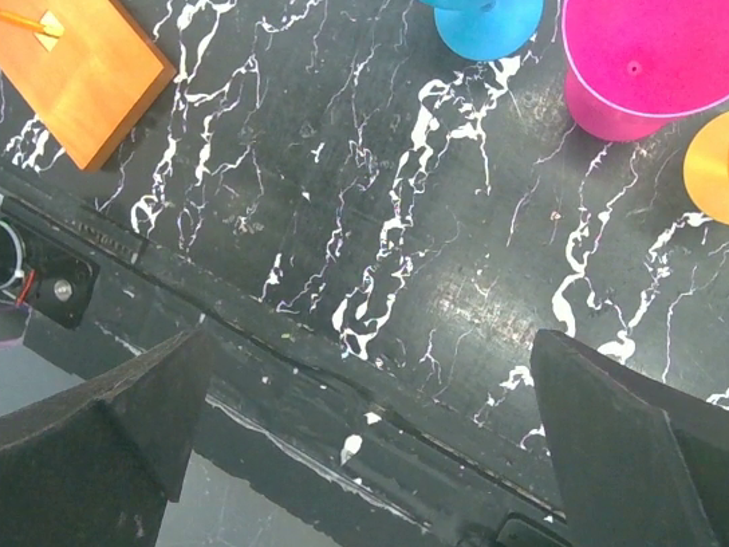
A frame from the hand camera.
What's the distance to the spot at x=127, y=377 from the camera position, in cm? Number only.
10.7

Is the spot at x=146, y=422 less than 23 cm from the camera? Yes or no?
yes

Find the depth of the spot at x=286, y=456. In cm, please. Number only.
49.0

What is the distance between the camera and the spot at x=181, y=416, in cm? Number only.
12.9

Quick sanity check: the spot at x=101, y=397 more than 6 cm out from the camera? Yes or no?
yes

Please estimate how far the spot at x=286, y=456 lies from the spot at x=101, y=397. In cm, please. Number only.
41.7

